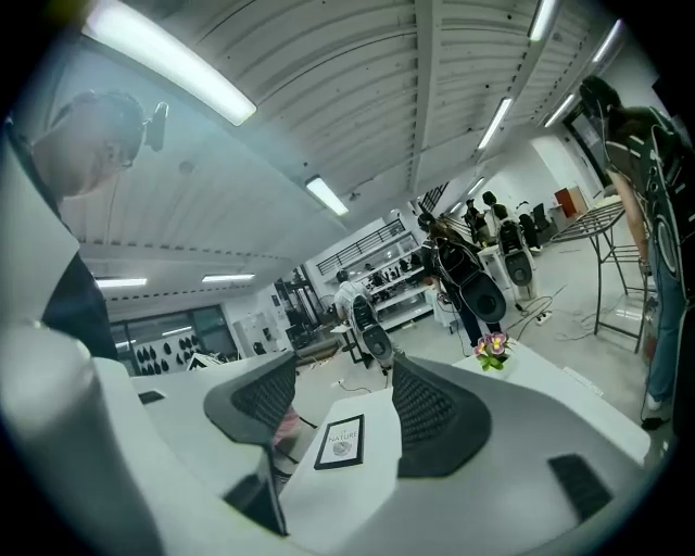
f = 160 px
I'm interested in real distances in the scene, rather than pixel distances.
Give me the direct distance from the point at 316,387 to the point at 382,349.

I'd say 151.2 centimeters.

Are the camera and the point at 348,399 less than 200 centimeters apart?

Yes.

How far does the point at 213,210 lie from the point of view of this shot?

The point at 213,210 sits about 172.2 centimeters away.

